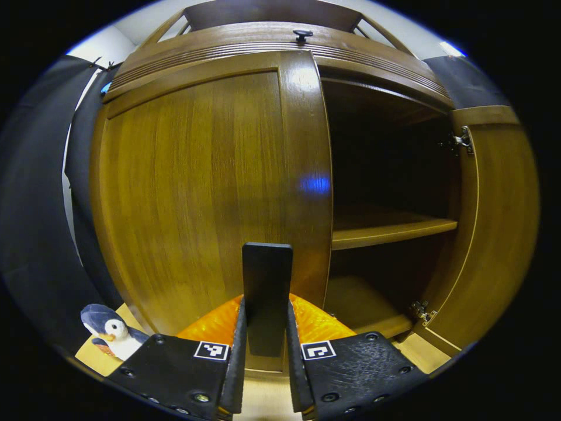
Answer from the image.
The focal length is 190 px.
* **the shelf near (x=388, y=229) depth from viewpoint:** 197 millimeters
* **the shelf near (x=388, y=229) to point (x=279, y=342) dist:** 180 millimeters
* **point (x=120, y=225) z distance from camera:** 147 millimeters
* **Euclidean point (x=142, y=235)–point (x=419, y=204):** 420 millimeters
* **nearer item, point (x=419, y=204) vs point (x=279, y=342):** point (x=279, y=342)
